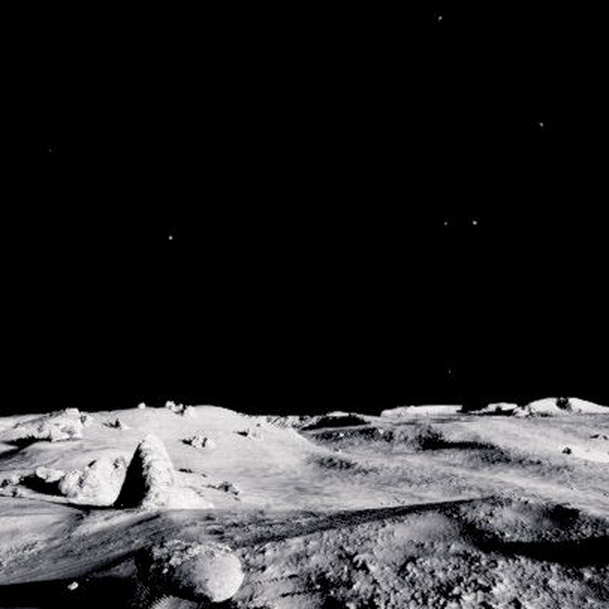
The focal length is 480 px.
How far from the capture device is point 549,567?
4.15m

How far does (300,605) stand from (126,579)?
1.79m

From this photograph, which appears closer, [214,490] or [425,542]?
[425,542]

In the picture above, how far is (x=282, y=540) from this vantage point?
4829 mm

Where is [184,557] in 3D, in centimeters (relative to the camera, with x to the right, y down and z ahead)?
(-102, 219, 374)

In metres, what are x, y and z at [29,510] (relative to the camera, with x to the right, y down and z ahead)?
(-6.47, 4.92, 10.25)

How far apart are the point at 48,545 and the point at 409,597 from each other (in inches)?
210

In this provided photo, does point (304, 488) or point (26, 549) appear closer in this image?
point (26, 549)

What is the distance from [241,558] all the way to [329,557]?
0.87 meters

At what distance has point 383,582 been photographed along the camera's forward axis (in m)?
3.89

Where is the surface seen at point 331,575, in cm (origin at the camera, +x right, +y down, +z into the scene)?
(24, 249, 404)

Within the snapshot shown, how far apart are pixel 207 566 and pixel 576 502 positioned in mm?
5252

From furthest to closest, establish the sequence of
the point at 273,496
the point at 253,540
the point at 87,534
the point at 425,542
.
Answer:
the point at 273,496
the point at 87,534
the point at 253,540
the point at 425,542

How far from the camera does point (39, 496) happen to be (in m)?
21.7

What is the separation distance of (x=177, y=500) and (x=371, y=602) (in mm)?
8774

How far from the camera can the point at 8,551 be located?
5937 millimetres

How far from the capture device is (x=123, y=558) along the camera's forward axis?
4938mm

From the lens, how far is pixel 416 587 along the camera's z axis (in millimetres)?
3806

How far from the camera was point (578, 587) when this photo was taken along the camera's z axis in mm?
3795

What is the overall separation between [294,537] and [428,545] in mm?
1415

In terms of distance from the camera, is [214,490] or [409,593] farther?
[214,490]

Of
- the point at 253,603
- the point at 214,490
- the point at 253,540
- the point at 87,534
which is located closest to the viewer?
the point at 253,603

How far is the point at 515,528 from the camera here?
509 centimetres
